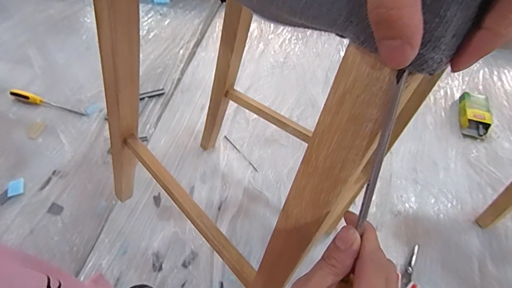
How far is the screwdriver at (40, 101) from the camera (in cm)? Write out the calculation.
Edge pixels: (9, 90), (86, 115)
True size parallel to the image plane ≈ 26.4 cm
Apparent size = √((86 − 9)² + (115 − 90)²) = 81 px
Focal length ≈ 310 px
Depth = focal length × true size / apparent size = 310 × 26.4 / 81 = 101.0 cm
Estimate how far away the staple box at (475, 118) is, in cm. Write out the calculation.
Edge pixels: (475, 93), (475, 138)
True size parallel to the image plane ≈ 13.8 cm
Apparent size = 138 − 93 = 45 px
Depth = focal length × true size / apparent size = 310 × 13.8 / 45 = 95.1 cm
